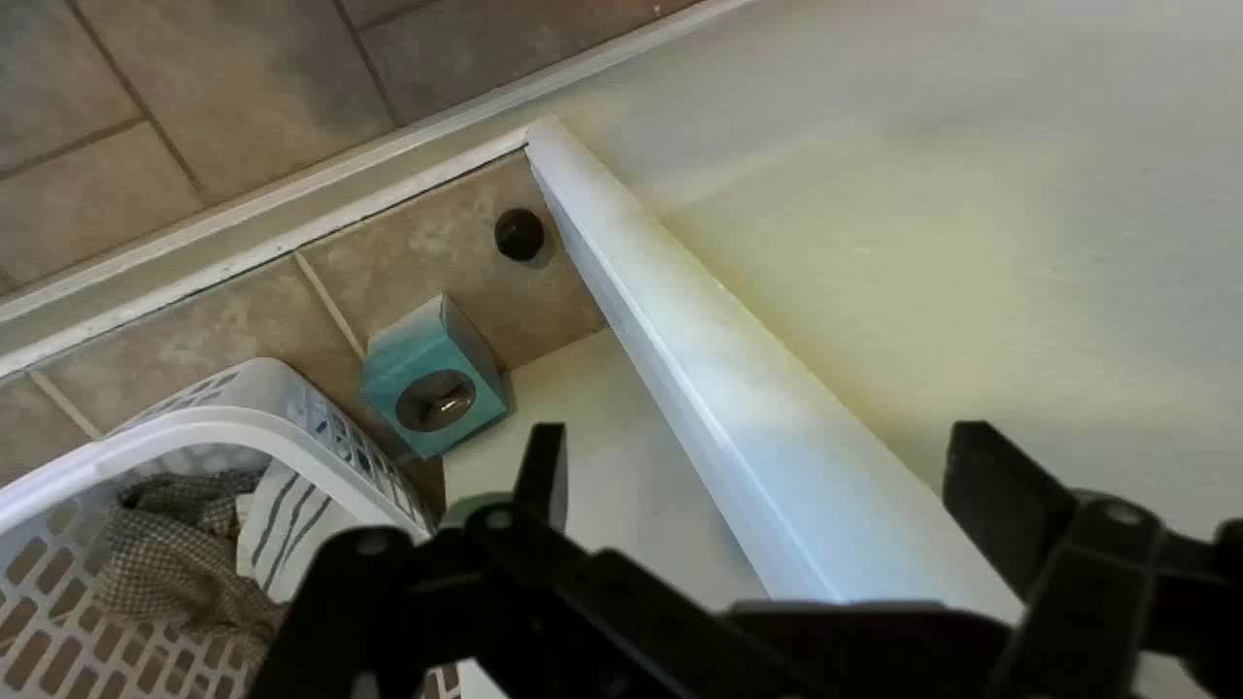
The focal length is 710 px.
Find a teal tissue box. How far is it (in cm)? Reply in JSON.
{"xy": [413, 357], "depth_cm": 74.7}
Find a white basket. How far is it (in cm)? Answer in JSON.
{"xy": [221, 425], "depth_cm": 63.7}
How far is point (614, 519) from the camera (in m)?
0.64
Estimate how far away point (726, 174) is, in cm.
53.2
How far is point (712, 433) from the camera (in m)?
0.29
